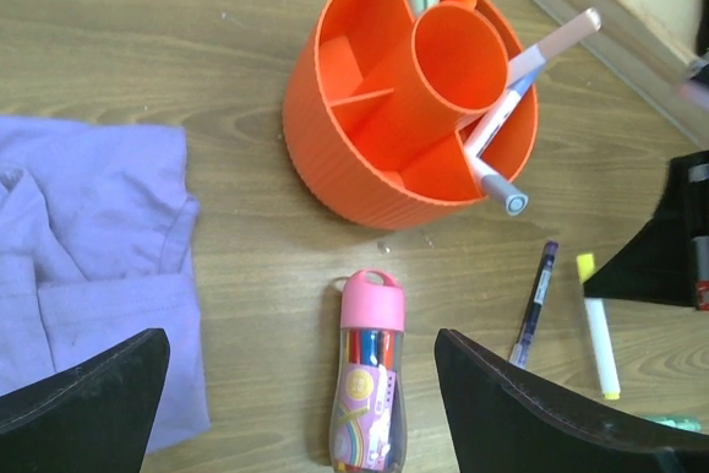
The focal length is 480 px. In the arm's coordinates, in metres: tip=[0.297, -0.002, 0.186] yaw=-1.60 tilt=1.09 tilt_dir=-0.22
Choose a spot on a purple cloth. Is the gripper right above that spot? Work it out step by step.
Purple cloth: at (60, 221)
Where the gripper would land: (220, 353)
Error right in the image ~ -0.093 m
Error up in the image ~ 0.070 m
Image right, in the arm's axes = (cos(yaw), sin(yaw)) = (cos(-1.60), sin(-1.60)) = (-0.029, -1.000)
Image up, in the arm's axes = (-sin(yaw), cos(yaw)) = (1.000, -0.029)
Move = error right * image right + error up * image up = -0.093 * (-0.029, -1.000) + 0.070 * (1.000, -0.029) = (0.073, 0.091) m
Goal = tip + move = (0.297, -0.002) + (0.073, 0.091) = (0.370, 0.089) m
Distance to move = sqrt(0.073**2 + 0.091**2) = 0.117 m
Lined up (within 0.02 m)? 0.117 >= 0.02, so no
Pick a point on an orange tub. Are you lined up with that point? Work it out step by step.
Orange tub: at (383, 88)
Where the gripper would land: (220, 353)
Error right in the image ~ 0.075 m
Error up in the image ~ 0.147 m
Image right, in the arm's axes = (cos(yaw), sin(yaw)) = (cos(-1.60), sin(-1.60)) = (-0.029, -1.000)
Image up, in the arm's axes = (-sin(yaw), cos(yaw)) = (1.000, -0.029)
Move = error right * image right + error up * image up = 0.075 * (-0.029, -1.000) + 0.147 * (1.000, -0.029) = (0.145, -0.079) m
Goal = tip + move = (0.297, -0.002) + (0.145, -0.079) = (0.442, -0.081) m
Distance to move = sqrt(0.145**2 + (-0.079)**2) = 0.165 m
Lined up (within 0.02 m)? 0.165 >= 0.02, so no
